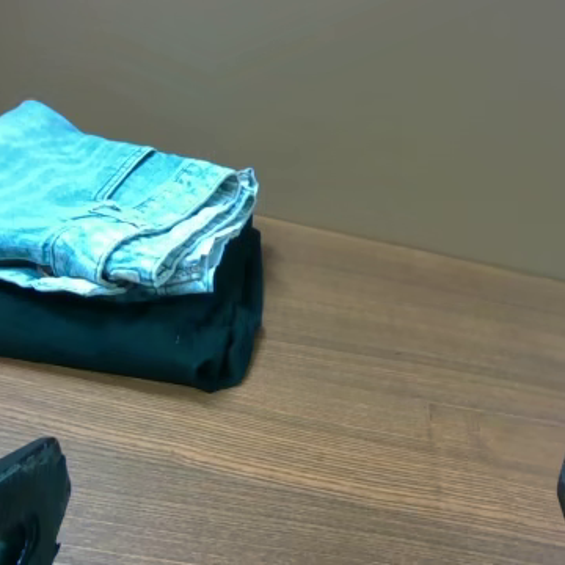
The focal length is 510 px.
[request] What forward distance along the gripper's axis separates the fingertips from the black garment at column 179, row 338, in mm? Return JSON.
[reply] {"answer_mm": 219}
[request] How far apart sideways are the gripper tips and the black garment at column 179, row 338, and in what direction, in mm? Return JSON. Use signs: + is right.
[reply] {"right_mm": -92}
